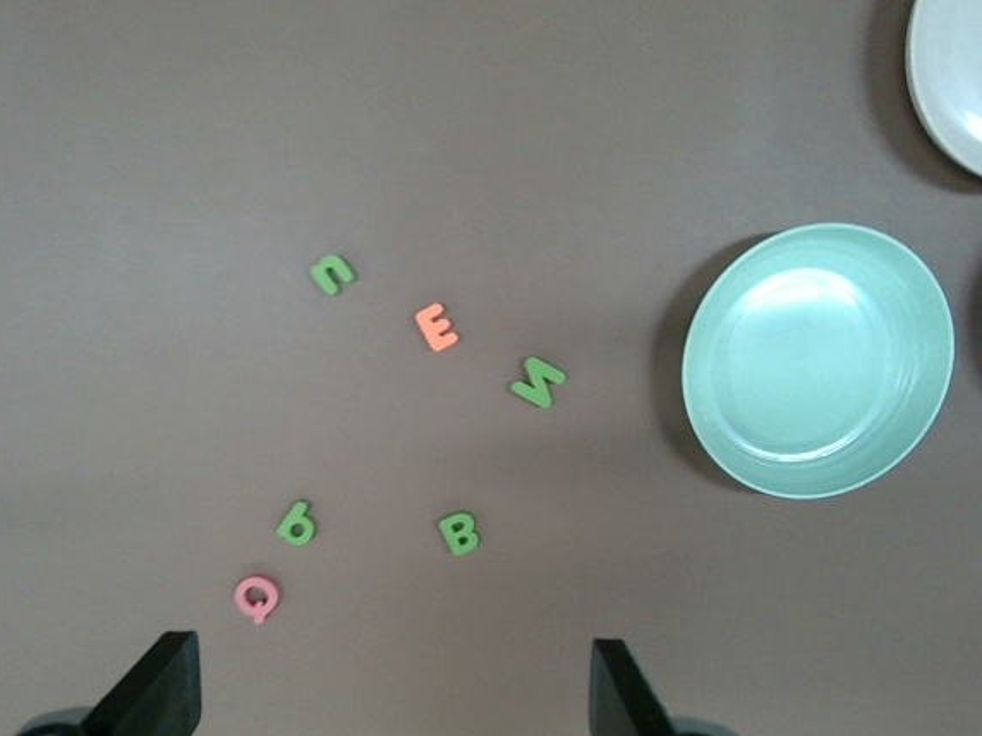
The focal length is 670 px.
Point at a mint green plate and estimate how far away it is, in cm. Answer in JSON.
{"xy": [819, 350], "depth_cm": 49.6}
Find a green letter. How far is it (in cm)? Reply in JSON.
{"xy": [457, 527], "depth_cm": 51.7}
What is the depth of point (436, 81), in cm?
45.8
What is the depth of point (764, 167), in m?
0.47
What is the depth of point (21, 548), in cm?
51.2
